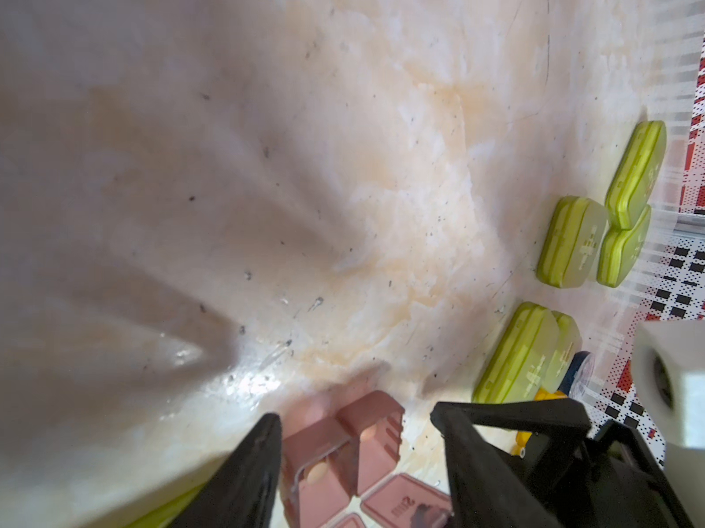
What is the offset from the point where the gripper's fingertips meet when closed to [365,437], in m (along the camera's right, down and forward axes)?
(0.003, 0.026, 0.044)

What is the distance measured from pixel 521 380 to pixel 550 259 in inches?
3.68

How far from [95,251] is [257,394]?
70 mm

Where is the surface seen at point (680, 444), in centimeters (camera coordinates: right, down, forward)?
(10.8, 5.6, 9.5)

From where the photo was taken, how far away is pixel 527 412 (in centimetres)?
16.3

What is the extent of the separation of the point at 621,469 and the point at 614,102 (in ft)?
0.894

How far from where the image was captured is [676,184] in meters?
0.527

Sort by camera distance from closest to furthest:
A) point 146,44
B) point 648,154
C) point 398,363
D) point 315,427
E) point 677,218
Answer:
point 146,44, point 315,427, point 398,363, point 648,154, point 677,218

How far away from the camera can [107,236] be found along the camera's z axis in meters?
0.078

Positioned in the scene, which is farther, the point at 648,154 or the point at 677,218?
the point at 677,218

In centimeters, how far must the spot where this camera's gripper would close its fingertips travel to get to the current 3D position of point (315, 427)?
4.6

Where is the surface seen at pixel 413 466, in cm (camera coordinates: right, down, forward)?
(4.3, 13.3, 20.9)

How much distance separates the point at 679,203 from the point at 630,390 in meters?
0.419

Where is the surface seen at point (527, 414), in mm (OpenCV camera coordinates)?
(96, 78, 161)

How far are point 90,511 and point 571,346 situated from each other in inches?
14.16

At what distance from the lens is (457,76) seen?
134 mm

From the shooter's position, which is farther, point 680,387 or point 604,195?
point 604,195

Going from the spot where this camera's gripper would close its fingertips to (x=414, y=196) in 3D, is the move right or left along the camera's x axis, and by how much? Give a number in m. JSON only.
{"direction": "right", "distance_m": 0.026}

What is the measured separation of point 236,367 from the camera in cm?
10.8

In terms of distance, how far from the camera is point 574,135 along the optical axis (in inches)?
8.69

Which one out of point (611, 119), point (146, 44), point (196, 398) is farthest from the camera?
point (611, 119)

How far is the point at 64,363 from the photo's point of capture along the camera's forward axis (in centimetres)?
8.0

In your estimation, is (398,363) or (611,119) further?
(611,119)

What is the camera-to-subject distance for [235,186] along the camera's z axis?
92mm

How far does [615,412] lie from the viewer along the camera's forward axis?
0.650 meters

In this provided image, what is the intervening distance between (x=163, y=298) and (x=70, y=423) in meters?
0.038

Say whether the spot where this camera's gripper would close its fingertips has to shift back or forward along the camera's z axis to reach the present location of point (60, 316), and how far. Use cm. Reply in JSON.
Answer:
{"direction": "back", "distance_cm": 1.9}
